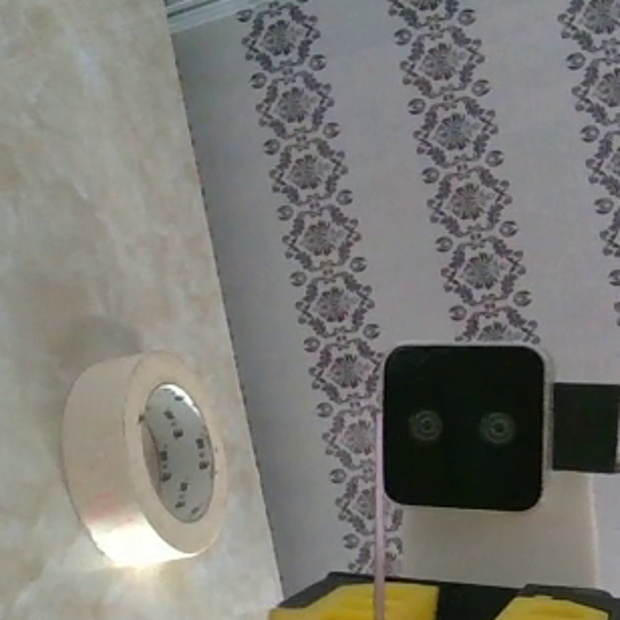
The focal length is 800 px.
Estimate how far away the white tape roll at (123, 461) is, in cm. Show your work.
Actual size: about 10.9 cm
Edges: (123, 359), (163, 561)
Size in the image = sqrt((163 - 123)^2 + (561 - 359)^2) = 206 px
Depth = focal length * actual size / size in the image = 800 * 10.9 / 206 = 42.3 cm
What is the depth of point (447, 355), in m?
0.196
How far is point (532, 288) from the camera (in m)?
0.658
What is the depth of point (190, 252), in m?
0.594
